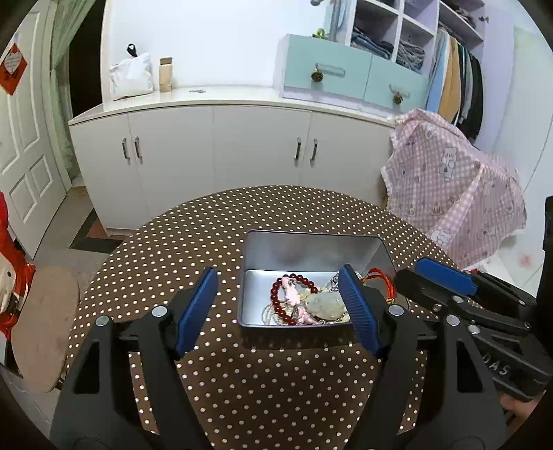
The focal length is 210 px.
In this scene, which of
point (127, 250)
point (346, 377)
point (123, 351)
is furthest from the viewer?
point (127, 250)

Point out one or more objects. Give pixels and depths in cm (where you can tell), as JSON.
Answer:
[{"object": "pale jade pendant", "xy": [326, 305], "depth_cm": 19.1}, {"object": "pink checked cloth", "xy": [455, 194], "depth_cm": 55.2}, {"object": "brown polka-dot round table", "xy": [194, 235], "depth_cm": 26.4}, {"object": "dark red bead bracelet", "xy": [275, 300]}, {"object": "red cord", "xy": [389, 287]}, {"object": "silver metal tin", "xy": [312, 243], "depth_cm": 20.6}]

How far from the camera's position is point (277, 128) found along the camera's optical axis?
2.540 ft

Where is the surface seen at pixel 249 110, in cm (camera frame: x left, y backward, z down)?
(10.4, -71.6, -37.8)

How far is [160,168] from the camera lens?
80.8 cm

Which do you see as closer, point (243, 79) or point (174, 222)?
point (174, 222)

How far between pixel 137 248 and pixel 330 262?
0.240 meters

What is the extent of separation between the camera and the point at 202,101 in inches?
26.45

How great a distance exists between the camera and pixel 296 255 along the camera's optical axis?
8.58 inches

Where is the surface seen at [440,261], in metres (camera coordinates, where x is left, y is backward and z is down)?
(-0.265, -0.271, 0.077)

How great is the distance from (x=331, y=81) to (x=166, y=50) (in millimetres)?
903

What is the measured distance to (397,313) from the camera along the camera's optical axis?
7.0cm

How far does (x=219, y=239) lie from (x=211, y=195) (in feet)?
0.320

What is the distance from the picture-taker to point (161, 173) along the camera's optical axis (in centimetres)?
82.4

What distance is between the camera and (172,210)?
294 mm

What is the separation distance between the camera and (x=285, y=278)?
0.214 metres

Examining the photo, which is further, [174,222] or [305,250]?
[174,222]

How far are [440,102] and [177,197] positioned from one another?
4.435 feet
